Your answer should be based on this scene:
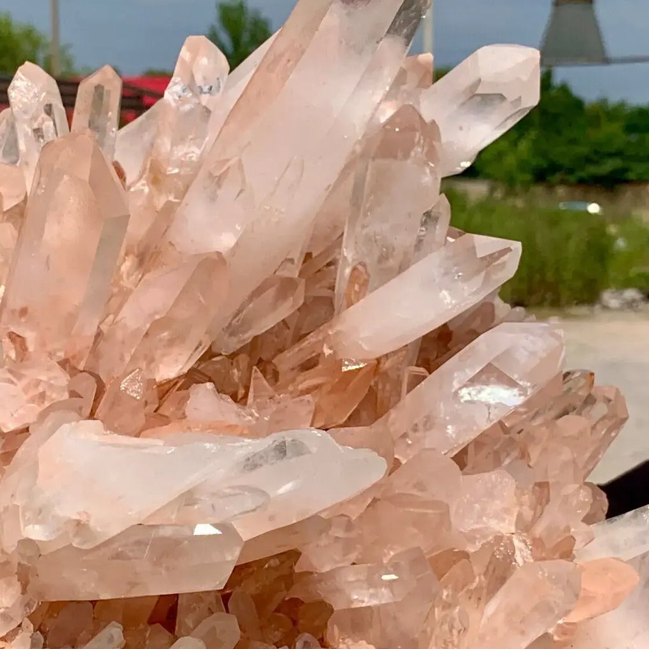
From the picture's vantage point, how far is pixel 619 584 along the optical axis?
0.68 metres

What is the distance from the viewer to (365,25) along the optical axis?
64cm

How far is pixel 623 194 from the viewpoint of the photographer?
72.2ft

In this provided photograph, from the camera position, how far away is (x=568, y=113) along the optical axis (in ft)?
74.5

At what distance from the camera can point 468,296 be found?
0.65 meters

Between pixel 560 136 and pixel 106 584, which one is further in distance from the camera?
pixel 560 136

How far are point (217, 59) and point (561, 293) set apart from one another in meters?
8.11

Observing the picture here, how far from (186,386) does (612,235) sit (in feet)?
30.7

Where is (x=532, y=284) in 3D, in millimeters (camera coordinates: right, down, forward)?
(1896, -364, 8496)

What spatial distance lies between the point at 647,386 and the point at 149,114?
4953 mm

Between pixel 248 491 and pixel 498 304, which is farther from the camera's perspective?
pixel 498 304

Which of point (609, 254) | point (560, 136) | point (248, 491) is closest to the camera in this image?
point (248, 491)

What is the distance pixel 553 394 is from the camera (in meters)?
0.74

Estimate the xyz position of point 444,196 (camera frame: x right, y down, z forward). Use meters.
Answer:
(0.10, -0.10, 0.76)

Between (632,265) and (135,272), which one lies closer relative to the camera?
(135,272)

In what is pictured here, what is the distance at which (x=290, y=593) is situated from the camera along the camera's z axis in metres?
0.64

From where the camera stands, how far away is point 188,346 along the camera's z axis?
2.09 ft

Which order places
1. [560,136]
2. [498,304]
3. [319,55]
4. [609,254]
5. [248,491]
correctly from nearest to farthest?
[248,491], [319,55], [498,304], [609,254], [560,136]

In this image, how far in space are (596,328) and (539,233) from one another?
1.86 meters

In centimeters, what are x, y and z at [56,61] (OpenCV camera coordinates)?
(-598, -585, 2114)

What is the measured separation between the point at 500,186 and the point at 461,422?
1846 centimetres

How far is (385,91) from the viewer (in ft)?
2.22

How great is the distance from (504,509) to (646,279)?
9.29m
